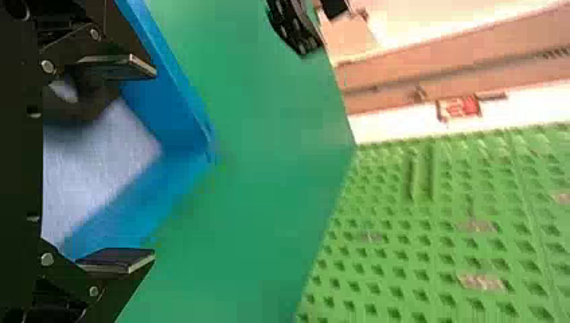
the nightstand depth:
no nightstand visible
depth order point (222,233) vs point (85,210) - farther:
point (222,233)
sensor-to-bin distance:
328mm
